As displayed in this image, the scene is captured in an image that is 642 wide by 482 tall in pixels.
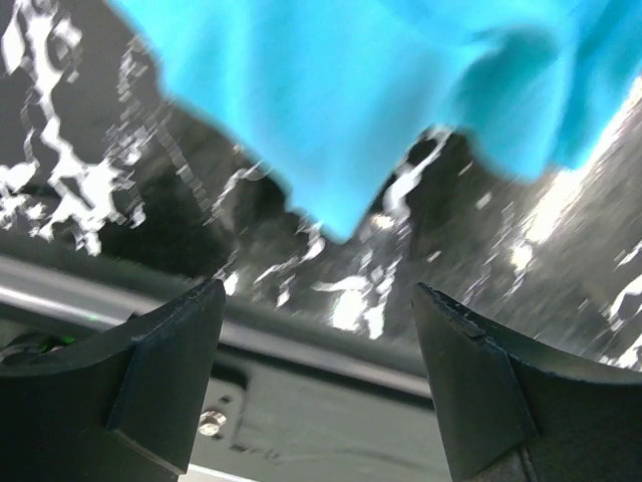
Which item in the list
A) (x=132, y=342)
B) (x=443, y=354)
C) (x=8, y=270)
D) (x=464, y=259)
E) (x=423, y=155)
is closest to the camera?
(x=132, y=342)

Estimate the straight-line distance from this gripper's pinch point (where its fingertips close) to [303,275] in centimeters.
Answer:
2.7

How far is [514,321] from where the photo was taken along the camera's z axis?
17.5 cm

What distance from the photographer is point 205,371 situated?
128 mm

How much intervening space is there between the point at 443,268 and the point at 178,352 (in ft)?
0.36

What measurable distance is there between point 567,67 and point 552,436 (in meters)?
0.09

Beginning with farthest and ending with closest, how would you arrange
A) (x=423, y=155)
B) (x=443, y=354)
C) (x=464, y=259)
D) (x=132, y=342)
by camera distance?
(x=464, y=259) > (x=423, y=155) > (x=443, y=354) > (x=132, y=342)

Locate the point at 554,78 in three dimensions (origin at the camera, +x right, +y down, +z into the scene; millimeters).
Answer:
(60, -43, 100)

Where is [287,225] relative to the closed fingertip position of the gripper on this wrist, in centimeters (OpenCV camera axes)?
(-1.3, -2.7, 1.2)

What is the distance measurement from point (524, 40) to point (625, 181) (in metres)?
0.07

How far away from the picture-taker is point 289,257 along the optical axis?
0.559 ft

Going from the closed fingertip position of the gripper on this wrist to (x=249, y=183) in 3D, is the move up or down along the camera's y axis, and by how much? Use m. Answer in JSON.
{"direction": "up", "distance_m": 0.043}

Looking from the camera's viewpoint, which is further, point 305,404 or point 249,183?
point 305,404

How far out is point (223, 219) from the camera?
0.537ft

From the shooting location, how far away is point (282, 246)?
167mm

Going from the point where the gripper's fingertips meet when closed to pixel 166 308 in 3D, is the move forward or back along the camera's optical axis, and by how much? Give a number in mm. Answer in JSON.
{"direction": "back", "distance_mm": 38}

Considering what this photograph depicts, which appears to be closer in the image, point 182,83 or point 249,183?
point 182,83

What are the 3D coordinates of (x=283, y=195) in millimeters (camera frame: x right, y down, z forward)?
(-15, -19, 154)

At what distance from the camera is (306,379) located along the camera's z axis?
8.33 inches

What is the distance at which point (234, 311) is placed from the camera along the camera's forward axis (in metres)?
0.19

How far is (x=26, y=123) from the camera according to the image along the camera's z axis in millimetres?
150

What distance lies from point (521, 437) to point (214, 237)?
0.13m

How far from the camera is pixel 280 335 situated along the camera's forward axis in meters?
0.20

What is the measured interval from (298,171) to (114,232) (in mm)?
97

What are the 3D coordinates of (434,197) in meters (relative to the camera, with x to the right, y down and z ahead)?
(0.042, -0.018, 0.147)
